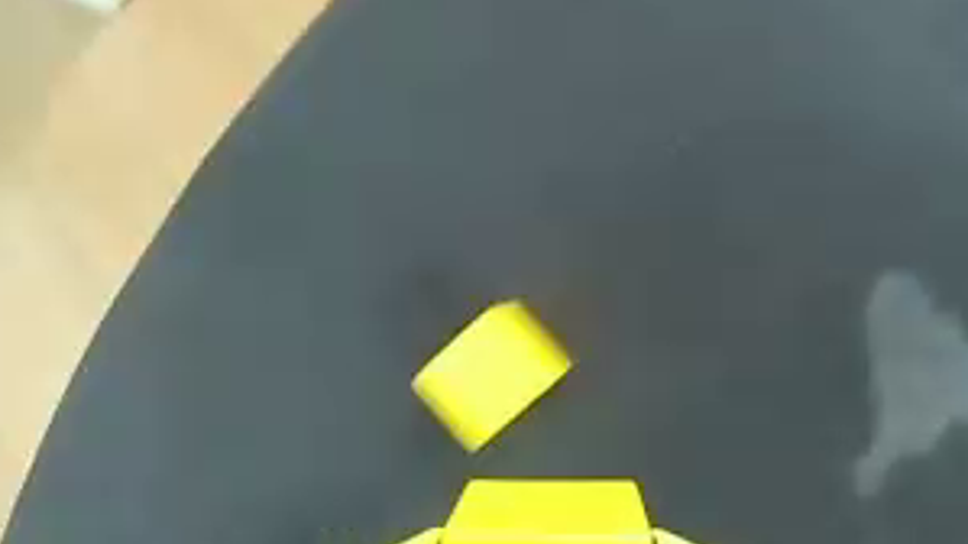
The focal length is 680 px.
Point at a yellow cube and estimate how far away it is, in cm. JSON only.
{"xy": [503, 364], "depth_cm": 20.5}
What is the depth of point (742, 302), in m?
0.219
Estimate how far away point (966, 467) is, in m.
0.203
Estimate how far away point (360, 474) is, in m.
0.247
